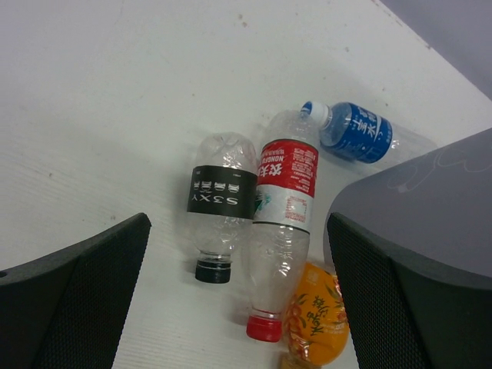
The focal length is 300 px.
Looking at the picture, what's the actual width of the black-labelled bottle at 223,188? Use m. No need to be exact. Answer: 0.06 metres
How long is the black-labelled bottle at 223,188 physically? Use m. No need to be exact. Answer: 0.13 metres
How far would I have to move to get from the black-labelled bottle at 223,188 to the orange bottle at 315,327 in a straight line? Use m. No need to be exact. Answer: 0.15 metres
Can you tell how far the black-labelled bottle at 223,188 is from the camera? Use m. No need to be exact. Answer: 0.25 metres
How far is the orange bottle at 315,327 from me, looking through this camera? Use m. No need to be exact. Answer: 0.27 metres
